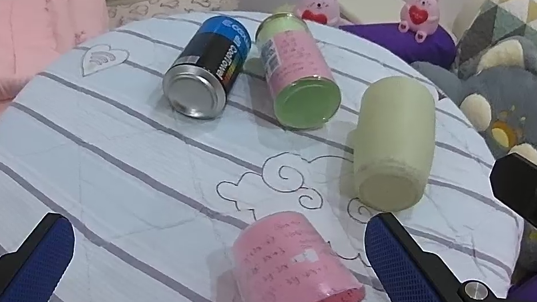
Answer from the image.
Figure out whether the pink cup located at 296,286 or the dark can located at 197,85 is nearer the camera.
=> pink cup
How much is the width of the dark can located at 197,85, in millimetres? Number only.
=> 57
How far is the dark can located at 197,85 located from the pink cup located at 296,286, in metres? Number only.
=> 0.201
